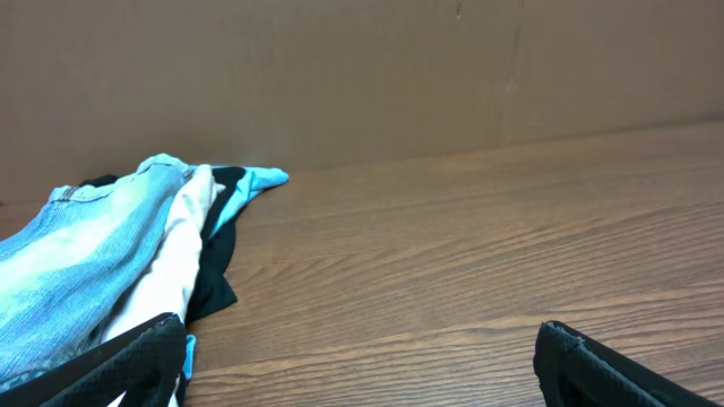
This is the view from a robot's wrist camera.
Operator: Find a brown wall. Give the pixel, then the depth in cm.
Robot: (x=454, y=78), 58 cm
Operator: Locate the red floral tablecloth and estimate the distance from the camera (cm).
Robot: Red floral tablecloth not found
